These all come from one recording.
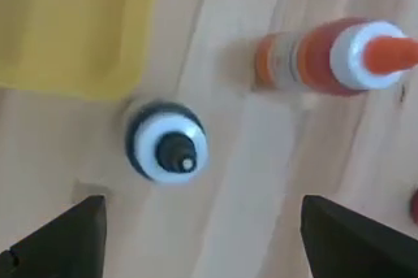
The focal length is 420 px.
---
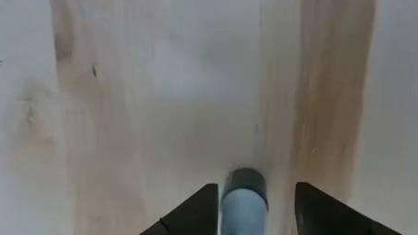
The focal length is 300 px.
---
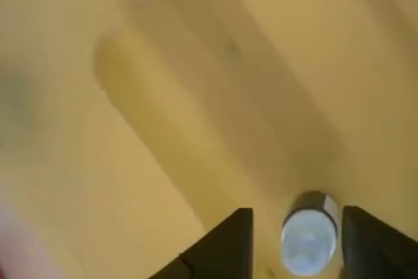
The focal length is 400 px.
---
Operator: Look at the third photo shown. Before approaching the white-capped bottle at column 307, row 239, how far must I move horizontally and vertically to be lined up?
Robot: Right by 0.3 cm, down by 1.0 cm
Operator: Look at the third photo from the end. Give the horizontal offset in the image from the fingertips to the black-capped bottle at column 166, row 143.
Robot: Left by 1.0 cm
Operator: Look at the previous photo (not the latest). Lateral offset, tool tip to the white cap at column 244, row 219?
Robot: Left by 0.6 cm
